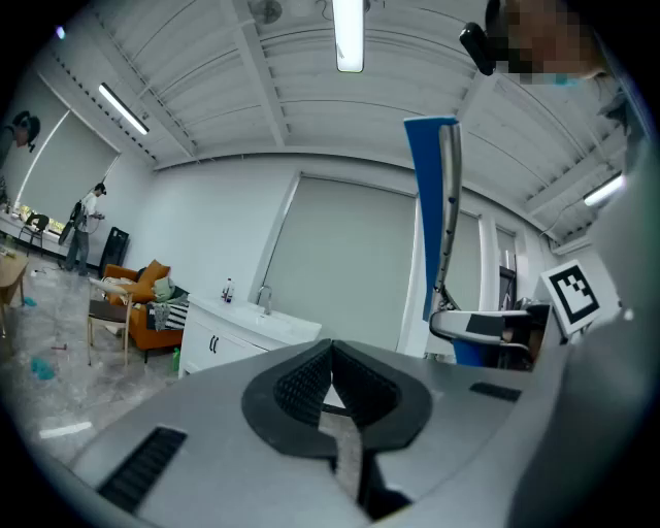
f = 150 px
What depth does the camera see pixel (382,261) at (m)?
Around 1.64 meters.
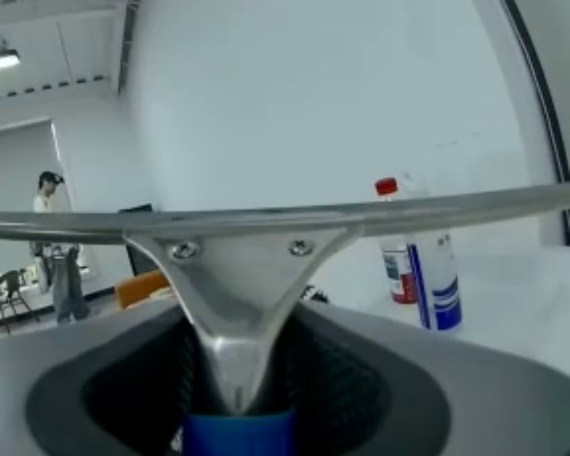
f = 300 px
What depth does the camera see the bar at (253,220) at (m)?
Around 0.12 meters.
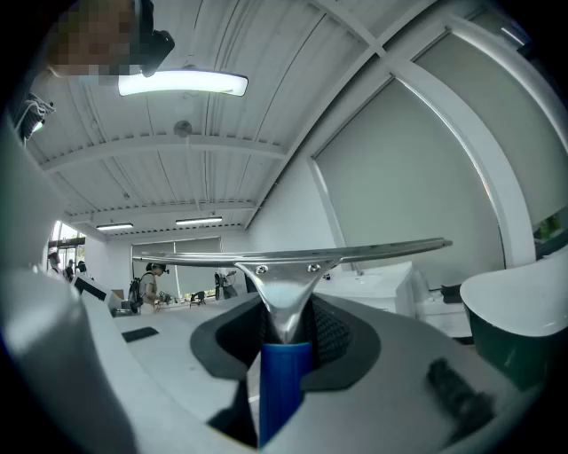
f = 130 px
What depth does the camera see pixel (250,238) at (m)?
Around 4.96 meters.
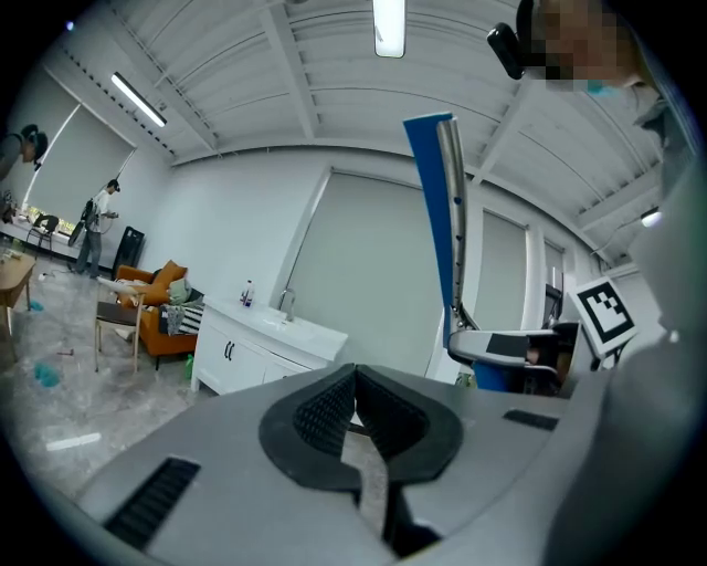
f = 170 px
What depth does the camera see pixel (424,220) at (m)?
Around 1.64 meters.
